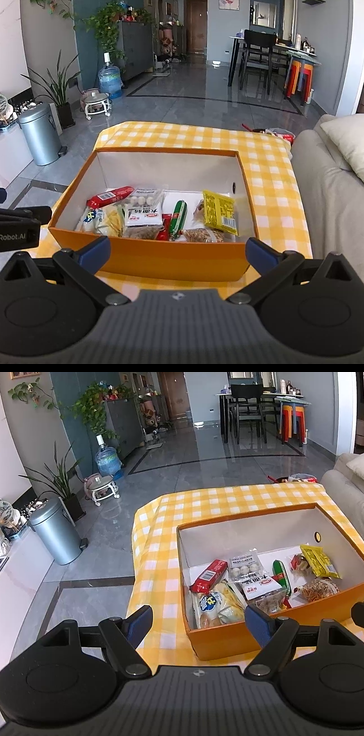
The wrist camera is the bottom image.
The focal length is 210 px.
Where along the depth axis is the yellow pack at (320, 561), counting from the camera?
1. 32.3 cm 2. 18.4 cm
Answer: 1
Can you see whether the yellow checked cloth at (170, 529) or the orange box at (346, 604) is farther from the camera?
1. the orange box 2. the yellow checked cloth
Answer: 2
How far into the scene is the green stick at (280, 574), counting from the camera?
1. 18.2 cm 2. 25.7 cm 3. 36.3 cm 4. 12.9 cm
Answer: 3
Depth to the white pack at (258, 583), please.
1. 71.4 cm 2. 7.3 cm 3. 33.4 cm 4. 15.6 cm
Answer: 3
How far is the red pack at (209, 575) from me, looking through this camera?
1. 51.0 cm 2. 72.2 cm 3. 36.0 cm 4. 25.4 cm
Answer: 3
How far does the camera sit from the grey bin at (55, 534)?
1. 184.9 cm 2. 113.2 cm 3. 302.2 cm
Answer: 2
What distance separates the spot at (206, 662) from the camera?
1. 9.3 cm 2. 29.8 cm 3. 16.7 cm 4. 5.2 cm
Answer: 2
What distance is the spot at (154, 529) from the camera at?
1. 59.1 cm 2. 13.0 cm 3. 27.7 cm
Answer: 1
